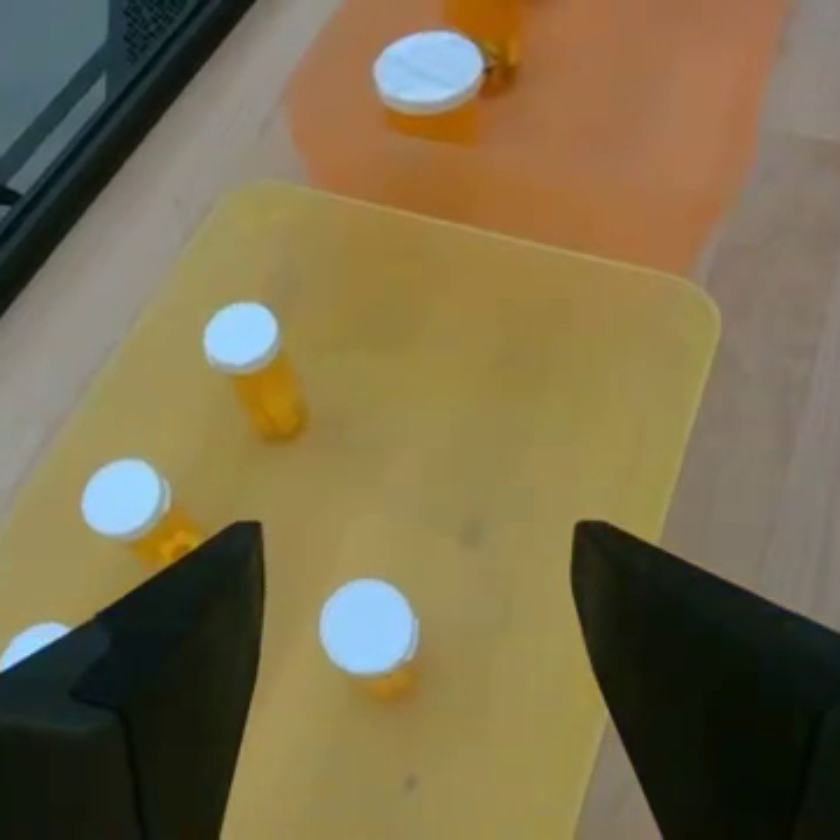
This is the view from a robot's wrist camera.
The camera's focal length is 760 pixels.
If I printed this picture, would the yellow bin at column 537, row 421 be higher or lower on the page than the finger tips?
Higher.
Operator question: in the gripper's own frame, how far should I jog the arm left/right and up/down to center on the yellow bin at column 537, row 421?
Right 6.2 centimeters, then down 4.5 centimeters.
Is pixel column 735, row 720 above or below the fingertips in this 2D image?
Below.
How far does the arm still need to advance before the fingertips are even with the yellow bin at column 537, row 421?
Roughly 18.6 centimeters.
